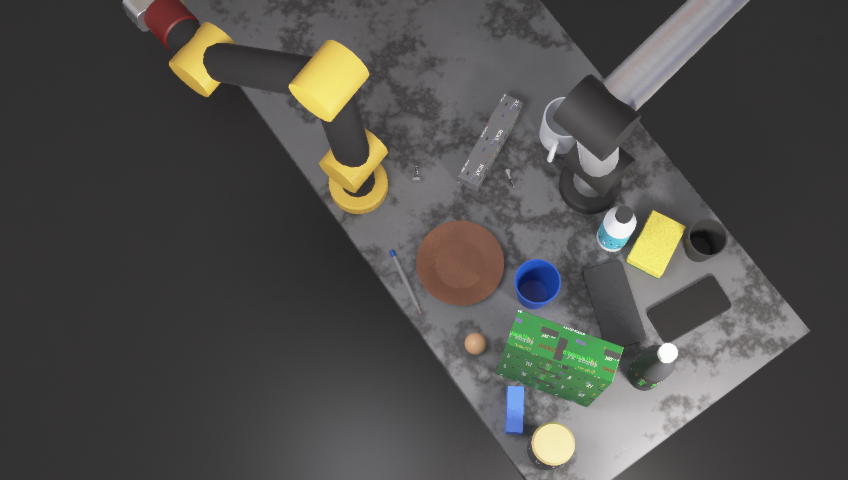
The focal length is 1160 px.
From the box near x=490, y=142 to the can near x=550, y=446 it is 59 centimetres.
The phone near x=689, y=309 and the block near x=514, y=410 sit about 38 centimetres from each other.
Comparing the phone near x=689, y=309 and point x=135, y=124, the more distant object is point x=135, y=124.
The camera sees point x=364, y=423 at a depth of 299 centimetres.
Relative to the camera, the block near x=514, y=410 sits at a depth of 207 centimetres.
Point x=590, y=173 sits 204 centimetres from the camera.
